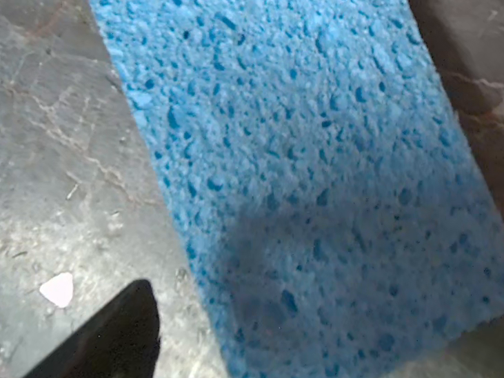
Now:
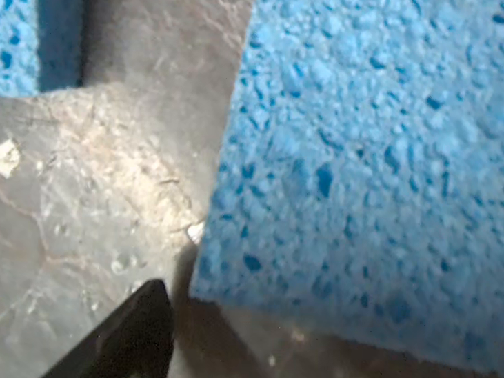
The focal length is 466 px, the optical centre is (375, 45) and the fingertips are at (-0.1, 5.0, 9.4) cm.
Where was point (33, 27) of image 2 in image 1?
out of view
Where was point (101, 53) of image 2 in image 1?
out of view
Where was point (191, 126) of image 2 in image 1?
[31, 207]
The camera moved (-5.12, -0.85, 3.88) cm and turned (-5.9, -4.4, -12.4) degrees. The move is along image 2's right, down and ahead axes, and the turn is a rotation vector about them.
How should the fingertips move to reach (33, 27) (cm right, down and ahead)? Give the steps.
Same point in image 1: out of view, so can't triangulate
Estimated depth ≈ 8.7 cm
Right of the camera = (x - centre x) · depth / focal length = (33 - 375) · 8.7 / 466 = -6.4 cm
Down from the camera = (y - centre y) · depth / focal length = (27 - 45) · 8.7 / 466 = -0.3 cm
Offset = (right, down, depth) - fingertips = (-6.4, -0.3, 8.7) - (-0.1, 5.0, 9.4) = (-6.3, -5.3, -0.7) cm
Would closing now pinch that exact spot? no
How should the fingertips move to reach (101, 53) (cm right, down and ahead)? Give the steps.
Same point in image 1: out of view, so can't triangulate
Estimated depth ≈ 10.1 cm
Right of the camera = (x - centre x) · depth / focal length = (101 - 375) · 10.1 / 466 = -5.9 cm
Down from the camera = (y - centre y) · depth / focal length = (53 - 45) · 10.1 / 466 = 0.2 cm
Offset = (right, down, depth) - fingertips = (-5.9, 0.2, 10.1) - (-0.1, 5.0, 9.4) = (-5.8, -4.8, 0.7) cm
Would closing now pinch that exact spot? no
